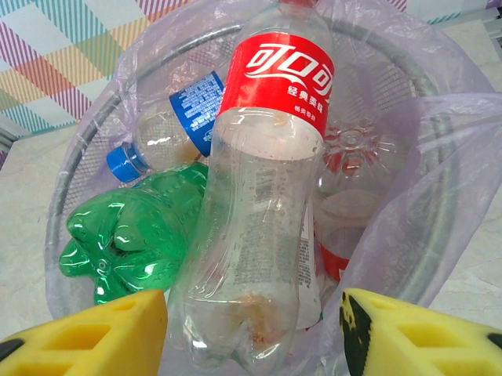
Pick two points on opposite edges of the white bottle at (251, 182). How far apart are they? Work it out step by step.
Physical size ~ 5.5 cm
Opposite edges: (208, 176), (311, 191)
Apparent size = sqrt((311 - 208)**2 + (191 - 176)**2) = 104 px
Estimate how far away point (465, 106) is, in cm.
14.5
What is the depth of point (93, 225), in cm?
14.7
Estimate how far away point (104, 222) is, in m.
0.149
